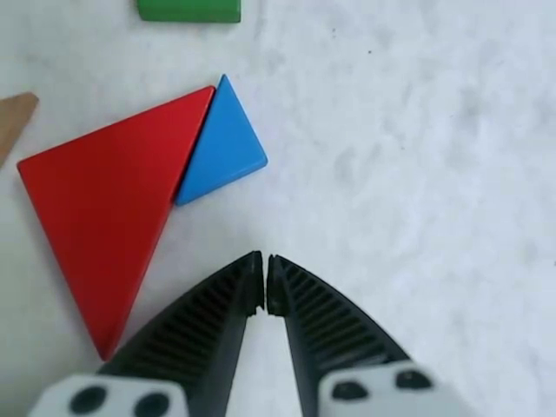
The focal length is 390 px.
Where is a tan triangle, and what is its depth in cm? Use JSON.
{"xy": [10, 122], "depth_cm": 17.3}
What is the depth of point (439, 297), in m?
0.199
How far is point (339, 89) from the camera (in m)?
0.203
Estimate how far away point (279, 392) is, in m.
0.188
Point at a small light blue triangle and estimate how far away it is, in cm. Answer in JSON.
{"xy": [223, 146], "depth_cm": 18.0}
